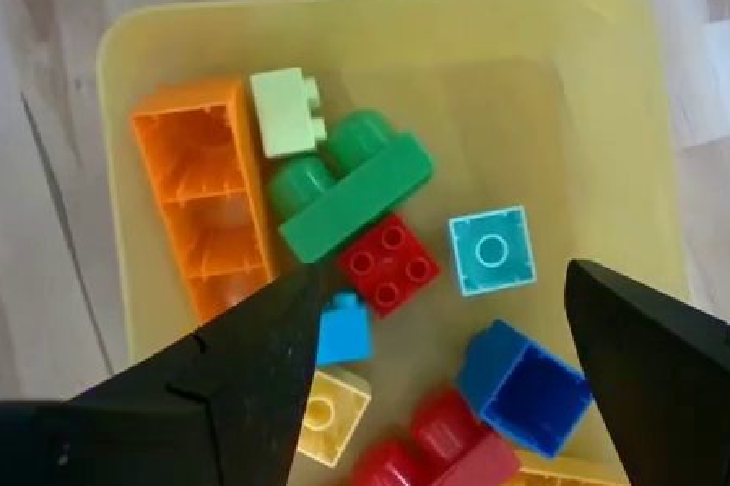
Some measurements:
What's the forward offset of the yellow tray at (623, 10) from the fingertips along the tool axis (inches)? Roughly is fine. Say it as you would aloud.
Four inches.
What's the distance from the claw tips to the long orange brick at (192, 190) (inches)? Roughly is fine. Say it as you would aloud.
Four inches.
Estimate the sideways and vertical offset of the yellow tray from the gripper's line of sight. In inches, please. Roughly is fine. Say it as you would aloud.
Three inches right / two inches up.
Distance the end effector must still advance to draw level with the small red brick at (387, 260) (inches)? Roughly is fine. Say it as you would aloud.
Four inches.
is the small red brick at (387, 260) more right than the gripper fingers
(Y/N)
N.
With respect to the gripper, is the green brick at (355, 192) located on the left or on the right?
Left.
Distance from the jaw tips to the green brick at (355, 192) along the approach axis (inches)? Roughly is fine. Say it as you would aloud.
Four inches.
